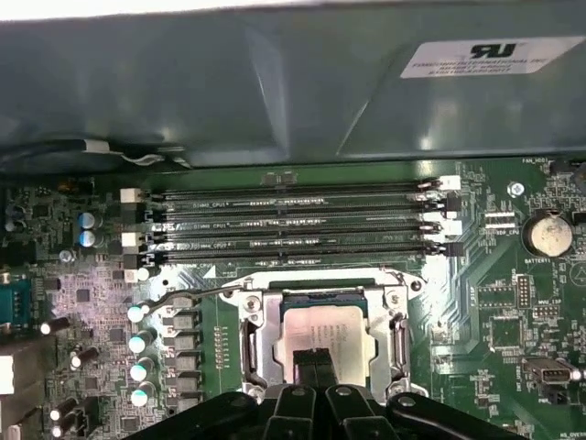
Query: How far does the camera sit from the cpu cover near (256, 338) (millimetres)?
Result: 177 mm
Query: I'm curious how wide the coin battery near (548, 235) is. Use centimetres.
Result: 2.3 cm
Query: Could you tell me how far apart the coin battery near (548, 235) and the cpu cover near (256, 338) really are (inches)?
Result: 5.9 in
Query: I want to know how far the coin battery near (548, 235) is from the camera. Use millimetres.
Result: 175 mm
